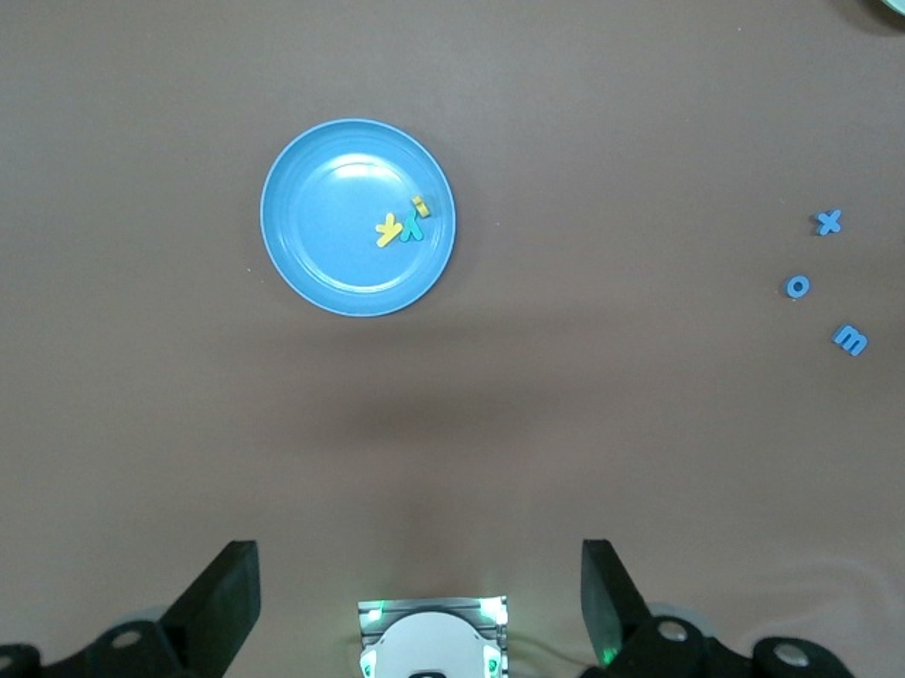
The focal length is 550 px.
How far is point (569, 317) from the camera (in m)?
0.62
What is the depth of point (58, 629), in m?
0.71
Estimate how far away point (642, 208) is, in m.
0.59
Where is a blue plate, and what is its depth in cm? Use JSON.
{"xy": [349, 173], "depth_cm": 56.2}
